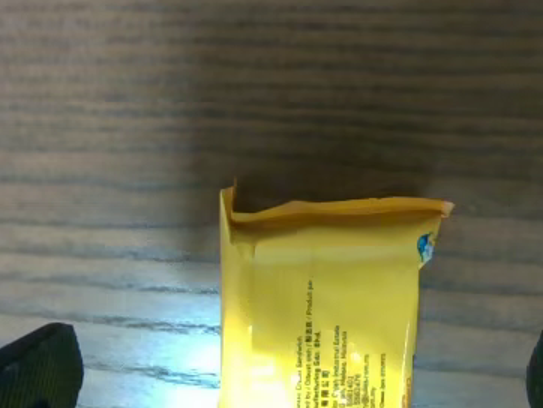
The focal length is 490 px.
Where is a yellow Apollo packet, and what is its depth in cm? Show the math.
Pixel: (321, 260)
Edge pixels: (223, 318), (416, 320)
Apparent size = sqrt((416 - 223)^2 + (320 - 318)^2) = 193 px
Real size: about 4.8 cm
Distance = focal length * real size / apparent size = 490 * 4.8 / 193 = 12.2 cm
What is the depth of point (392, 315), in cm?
11.9
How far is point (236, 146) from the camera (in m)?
0.14
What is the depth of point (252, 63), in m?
0.14
